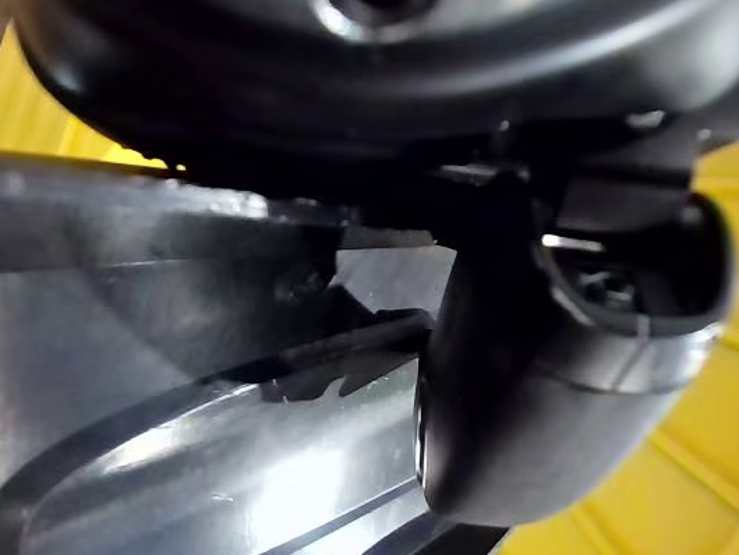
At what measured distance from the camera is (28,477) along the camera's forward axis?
6.4 centimetres

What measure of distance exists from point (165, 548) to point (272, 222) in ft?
0.236

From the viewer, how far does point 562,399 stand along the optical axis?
0.060 meters

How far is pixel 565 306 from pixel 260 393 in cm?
6.1

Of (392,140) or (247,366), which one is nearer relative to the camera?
(392,140)

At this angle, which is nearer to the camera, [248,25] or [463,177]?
[248,25]

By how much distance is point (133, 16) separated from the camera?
0.045 m

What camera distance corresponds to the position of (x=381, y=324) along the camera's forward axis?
98mm

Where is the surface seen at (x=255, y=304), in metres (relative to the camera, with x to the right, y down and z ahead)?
(-0.021, 0.005, 0.077)

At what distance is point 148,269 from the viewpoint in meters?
0.065

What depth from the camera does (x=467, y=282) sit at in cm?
6.8

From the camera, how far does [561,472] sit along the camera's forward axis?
7.2 cm

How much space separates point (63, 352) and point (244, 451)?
0.041m

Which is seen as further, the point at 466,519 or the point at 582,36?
the point at 466,519

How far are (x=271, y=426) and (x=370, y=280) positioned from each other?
3.9cm

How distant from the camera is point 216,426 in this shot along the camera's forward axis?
82 millimetres

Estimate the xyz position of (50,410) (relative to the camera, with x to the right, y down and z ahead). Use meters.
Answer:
(-0.051, 0.021, 0.064)

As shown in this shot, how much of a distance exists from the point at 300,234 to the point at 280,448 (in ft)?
0.168

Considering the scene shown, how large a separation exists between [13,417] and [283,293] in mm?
46

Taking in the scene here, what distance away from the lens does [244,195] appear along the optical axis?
0.067 meters

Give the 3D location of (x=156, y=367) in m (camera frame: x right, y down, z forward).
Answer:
(-0.037, 0.016, 0.071)
